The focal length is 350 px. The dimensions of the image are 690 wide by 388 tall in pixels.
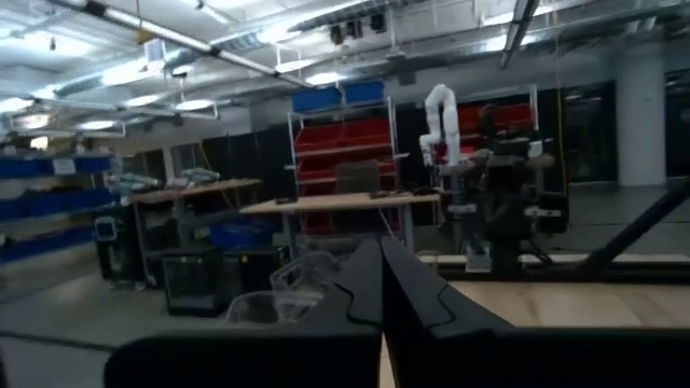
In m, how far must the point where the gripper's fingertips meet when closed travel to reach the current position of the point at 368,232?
3.654

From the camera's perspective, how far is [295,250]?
3.822m

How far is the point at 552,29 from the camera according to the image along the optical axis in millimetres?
4300

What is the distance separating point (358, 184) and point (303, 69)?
2.124 m

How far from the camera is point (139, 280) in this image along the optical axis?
371.5cm

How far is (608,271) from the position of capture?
65.4 cm

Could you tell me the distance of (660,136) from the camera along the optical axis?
443.0 cm

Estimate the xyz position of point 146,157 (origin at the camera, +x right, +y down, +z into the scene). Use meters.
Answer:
(-3.037, -0.591, 5.233)

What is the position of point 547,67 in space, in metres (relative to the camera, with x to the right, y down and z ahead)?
(2.700, -1.754, 4.676)

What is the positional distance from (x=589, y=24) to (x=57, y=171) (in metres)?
7.142

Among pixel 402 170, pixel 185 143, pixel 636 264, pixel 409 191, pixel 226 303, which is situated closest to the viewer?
pixel 636 264

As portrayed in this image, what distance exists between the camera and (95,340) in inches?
102.26

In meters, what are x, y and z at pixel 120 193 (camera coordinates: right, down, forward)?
(-2.510, -0.040, 3.827)

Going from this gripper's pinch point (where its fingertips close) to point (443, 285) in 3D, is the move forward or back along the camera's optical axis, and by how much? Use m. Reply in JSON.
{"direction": "back", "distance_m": 0.034}

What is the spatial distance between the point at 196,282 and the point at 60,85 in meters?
3.794

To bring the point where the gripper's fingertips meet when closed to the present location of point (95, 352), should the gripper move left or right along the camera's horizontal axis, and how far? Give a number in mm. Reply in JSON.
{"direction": "left", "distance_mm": 1768}

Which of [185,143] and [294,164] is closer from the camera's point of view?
[294,164]

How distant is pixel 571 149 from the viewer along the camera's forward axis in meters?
4.706

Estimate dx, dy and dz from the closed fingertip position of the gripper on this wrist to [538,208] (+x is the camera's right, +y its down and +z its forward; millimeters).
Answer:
(286, -1, 428)

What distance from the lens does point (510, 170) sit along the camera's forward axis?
558 mm

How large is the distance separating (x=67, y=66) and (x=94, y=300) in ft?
10.572

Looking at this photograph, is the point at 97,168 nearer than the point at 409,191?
No

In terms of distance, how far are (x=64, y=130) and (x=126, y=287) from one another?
2895mm

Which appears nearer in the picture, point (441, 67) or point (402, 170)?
point (402, 170)

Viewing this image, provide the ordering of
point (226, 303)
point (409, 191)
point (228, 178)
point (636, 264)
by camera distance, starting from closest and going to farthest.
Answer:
point (636, 264)
point (226, 303)
point (409, 191)
point (228, 178)

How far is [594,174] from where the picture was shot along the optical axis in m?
4.661

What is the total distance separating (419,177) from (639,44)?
11.165 feet
